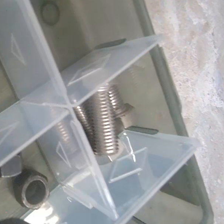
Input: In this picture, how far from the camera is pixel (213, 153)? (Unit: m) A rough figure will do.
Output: ~0.32 m
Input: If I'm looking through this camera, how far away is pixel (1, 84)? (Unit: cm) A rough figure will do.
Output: ~14 cm
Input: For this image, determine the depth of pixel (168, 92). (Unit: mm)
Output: ~189 mm
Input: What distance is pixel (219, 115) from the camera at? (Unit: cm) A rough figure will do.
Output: ~32 cm
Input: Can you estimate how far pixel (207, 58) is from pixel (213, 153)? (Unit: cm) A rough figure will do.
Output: ~9 cm
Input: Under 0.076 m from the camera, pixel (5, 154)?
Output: no
